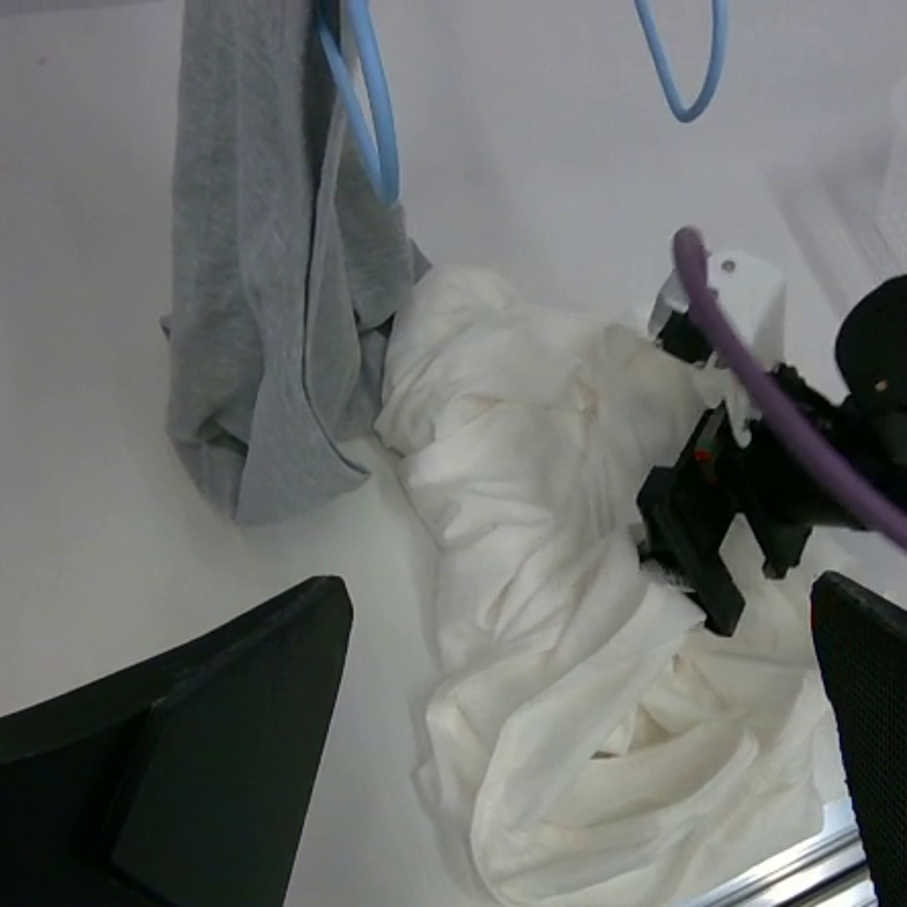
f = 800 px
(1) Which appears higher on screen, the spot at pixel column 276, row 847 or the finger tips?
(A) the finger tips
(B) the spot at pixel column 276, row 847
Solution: A
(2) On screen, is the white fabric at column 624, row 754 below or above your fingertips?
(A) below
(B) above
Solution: A
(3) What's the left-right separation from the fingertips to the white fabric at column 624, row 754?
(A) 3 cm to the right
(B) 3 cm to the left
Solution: A
